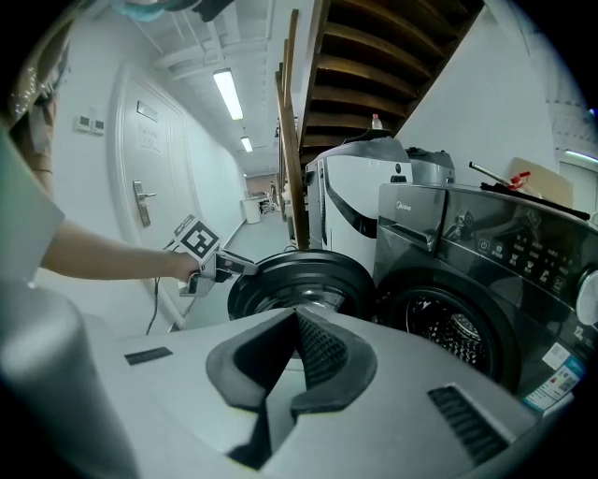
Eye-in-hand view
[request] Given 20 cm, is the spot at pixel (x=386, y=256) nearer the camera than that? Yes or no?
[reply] No
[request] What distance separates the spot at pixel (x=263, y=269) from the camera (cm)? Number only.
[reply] 34.1
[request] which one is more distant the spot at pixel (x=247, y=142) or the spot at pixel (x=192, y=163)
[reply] spot at pixel (x=247, y=142)
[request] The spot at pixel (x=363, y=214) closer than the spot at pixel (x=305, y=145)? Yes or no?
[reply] Yes
